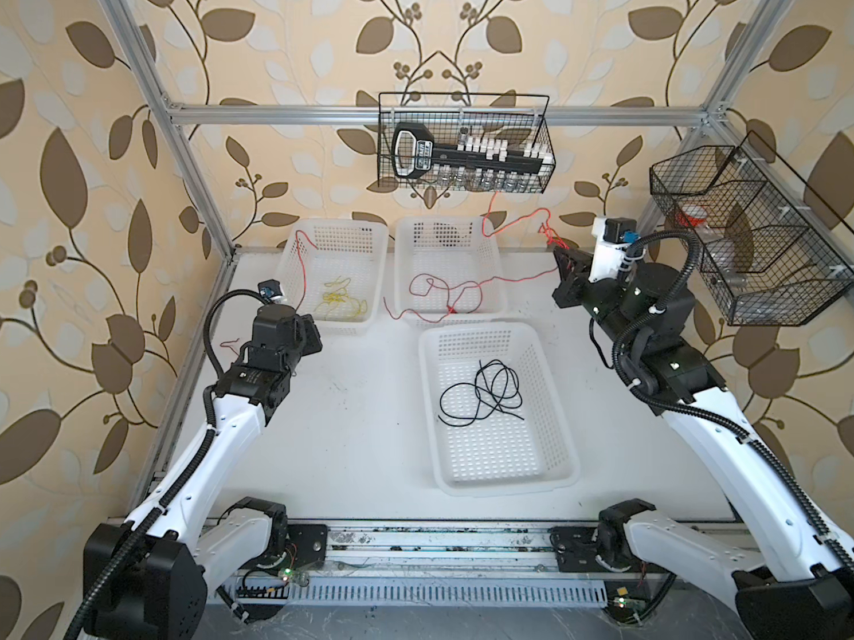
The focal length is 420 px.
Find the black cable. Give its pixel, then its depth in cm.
(494, 389), 93.0 cm
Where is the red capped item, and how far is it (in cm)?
(692, 216), 81.6 cm
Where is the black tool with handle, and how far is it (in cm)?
(415, 153), 85.3 cm
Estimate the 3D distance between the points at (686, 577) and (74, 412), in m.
0.939
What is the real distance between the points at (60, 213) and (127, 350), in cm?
28.8
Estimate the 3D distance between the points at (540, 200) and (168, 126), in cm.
91.6
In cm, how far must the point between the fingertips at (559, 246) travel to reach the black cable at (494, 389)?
38.2
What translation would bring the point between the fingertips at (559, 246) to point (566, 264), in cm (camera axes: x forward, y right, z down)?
-1.5, 0.5, 3.1
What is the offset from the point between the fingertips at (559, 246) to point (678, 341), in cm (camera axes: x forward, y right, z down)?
-15.1, 9.4, 13.7
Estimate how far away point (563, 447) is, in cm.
77.8
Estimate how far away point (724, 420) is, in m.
0.445
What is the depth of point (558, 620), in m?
0.688
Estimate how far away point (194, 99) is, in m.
0.928
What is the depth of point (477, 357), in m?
0.980
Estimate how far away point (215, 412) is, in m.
0.525
